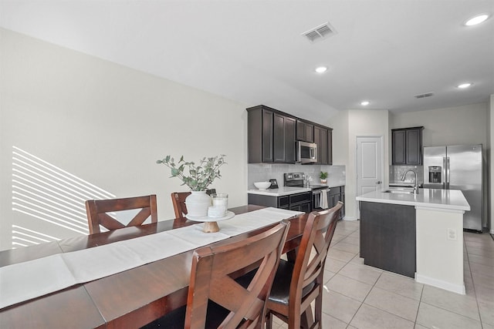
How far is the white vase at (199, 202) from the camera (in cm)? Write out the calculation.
Edge pixels: (198, 191), (198, 217)
Physical size ≈ 16.9 cm
Apparent size = 217 - 191 = 26 px
Focal length ≈ 230 px
Distance from the camera = focal length * physical size / apparent size = 230 * 16.9 / 26 = 149.5 cm
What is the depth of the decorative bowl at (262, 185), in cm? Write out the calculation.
Edge pixels: (254, 185), (271, 184)
Physical size ≈ 30.4 cm
Apparent size = sqrt((271 - 254)^2 + (185 - 184)^2) = 17 px
Distance from the camera = focal length * physical size / apparent size = 230 * 30.4 / 17 = 411.3 cm
